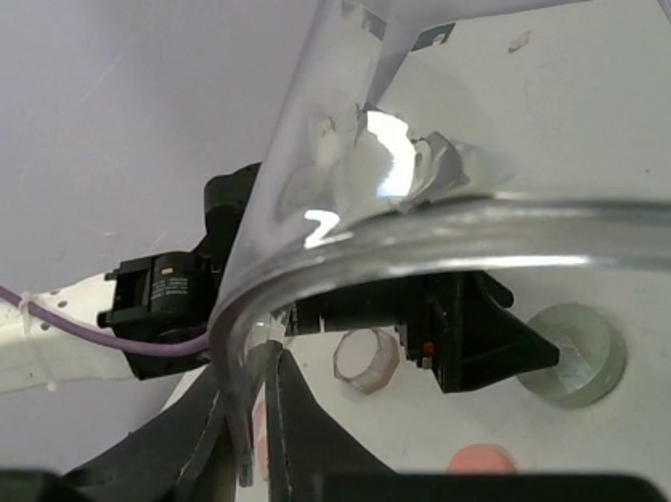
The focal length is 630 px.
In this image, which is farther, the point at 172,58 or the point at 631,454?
the point at 172,58

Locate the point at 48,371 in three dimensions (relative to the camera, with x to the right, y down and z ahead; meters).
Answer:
(-0.192, 0.081, 0.403)

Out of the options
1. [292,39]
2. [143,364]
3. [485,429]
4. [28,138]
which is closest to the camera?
[143,364]

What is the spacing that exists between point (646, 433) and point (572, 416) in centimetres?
5.4

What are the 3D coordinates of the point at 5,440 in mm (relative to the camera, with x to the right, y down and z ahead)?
(-471, 270, 843)

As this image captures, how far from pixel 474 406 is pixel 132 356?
0.29 m

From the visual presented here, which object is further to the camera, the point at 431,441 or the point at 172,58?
the point at 172,58

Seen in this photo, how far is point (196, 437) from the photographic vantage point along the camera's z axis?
9.7 centimetres

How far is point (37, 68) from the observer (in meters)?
0.76

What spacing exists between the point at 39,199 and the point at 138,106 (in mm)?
181

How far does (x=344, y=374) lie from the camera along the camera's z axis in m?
0.63

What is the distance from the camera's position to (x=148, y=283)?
404mm

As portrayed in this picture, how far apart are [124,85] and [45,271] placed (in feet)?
0.89

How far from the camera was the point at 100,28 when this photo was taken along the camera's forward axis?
0.79m

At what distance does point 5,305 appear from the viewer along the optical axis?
417 millimetres

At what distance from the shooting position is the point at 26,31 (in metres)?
0.75

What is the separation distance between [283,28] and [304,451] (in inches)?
35.68

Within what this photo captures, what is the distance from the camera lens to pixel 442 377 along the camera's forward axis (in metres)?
0.41

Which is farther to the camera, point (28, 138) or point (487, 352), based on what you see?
point (28, 138)

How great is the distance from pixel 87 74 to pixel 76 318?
1.655 feet

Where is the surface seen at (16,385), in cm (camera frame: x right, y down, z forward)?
(-21.8, 9.2, 40.7)

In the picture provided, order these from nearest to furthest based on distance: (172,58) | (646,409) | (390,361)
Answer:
(646,409)
(390,361)
(172,58)

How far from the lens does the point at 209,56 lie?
2.862ft
